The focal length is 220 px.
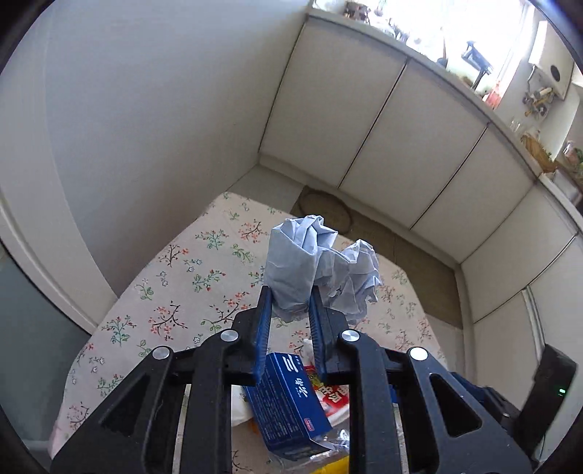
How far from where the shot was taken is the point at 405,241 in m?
1.032

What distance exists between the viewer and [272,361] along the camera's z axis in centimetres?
21.1

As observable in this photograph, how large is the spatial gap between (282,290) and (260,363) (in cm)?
4.9

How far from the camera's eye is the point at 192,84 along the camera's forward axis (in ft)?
1.139

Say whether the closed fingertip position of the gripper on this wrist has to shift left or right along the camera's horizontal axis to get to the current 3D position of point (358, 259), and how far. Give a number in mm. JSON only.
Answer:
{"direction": "right", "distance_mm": 37}

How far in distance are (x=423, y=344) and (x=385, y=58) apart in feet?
2.847

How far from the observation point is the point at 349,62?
600mm

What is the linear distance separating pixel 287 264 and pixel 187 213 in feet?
2.009

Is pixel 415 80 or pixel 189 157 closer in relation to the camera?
pixel 189 157

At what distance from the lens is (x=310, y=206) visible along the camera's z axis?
0.954 metres

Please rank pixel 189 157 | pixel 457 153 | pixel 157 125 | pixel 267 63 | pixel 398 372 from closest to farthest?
1. pixel 398 372
2. pixel 157 125
3. pixel 189 157
4. pixel 267 63
5. pixel 457 153

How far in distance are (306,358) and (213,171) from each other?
1.976 ft

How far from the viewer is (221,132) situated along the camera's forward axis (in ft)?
1.896

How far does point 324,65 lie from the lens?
2.083 ft

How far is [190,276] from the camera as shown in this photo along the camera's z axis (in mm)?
311

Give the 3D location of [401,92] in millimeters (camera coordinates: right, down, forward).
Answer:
(394, -524, 611)

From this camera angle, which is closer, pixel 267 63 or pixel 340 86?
pixel 267 63

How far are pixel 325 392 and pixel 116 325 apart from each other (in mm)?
284

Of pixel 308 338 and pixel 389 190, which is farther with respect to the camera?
pixel 389 190

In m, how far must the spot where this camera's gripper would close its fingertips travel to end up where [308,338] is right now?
0.215

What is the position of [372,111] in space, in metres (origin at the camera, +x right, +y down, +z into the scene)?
(0.299, -0.471, 0.700)

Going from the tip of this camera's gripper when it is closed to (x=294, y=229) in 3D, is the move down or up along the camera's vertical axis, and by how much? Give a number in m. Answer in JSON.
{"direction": "up", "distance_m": 0.040}

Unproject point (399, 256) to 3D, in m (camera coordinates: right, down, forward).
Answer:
(0.495, 0.081, 0.948)

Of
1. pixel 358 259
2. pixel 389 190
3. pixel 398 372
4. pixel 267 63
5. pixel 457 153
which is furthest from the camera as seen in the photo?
pixel 389 190

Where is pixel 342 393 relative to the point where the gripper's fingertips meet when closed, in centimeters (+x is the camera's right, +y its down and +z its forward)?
(6.2, 15.5, 9.2)

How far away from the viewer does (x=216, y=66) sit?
1.222 ft

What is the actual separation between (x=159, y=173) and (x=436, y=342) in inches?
28.29
